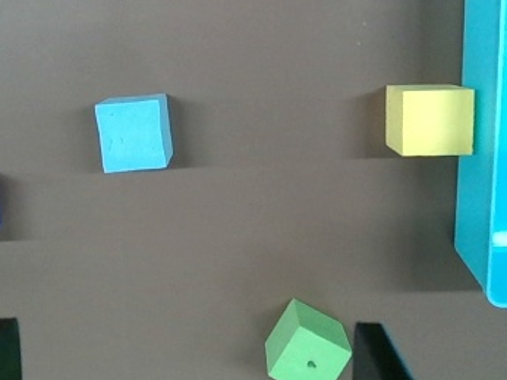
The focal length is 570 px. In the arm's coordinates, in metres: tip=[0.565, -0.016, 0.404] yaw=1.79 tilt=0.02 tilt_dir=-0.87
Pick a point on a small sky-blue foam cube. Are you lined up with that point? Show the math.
Small sky-blue foam cube: pixel (135, 141)
Going straight down, the gripper lands at: (223, 136)
Gap right in the picture ≈ -0.078 m
Gap up in the picture ≈ 0.004 m
Picture right, in the arm's axes = (cos(yaw), sin(yaw)) = (cos(1.79), sin(1.79)) = (-0.217, 0.976)
Picture up, in the arm's axes = (-sin(yaw), cos(yaw)) = (-0.976, -0.217)
Move = gap right * picture right + gap up * picture up = -0.078 * (-0.217, 0.976) + 0.004 * (-0.976, -0.217) = (0.013, -0.077) m
New position = tip + move = (0.565, -0.016) + (0.013, -0.077) = (0.578, -0.093) m
Length of the move = sqrt(0.013^2 + (-0.077)^2) = 0.078 m
Lined up (within 0.02 m)? 0.078 >= 0.02, so no
